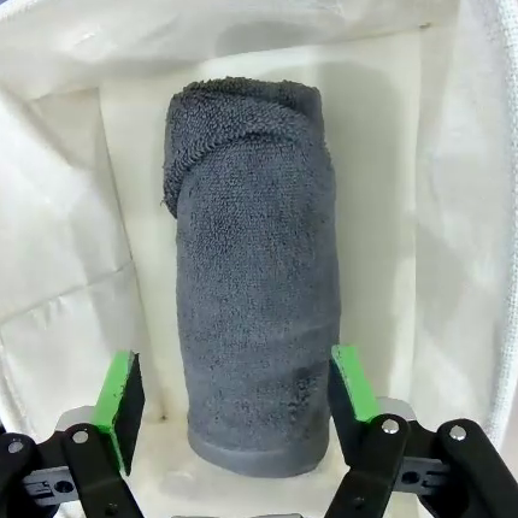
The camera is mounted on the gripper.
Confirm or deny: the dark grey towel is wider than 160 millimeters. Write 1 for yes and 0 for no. 0
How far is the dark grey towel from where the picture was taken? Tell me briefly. Seen from the camera, the dark grey towel lies at a depth of 183 millimeters.
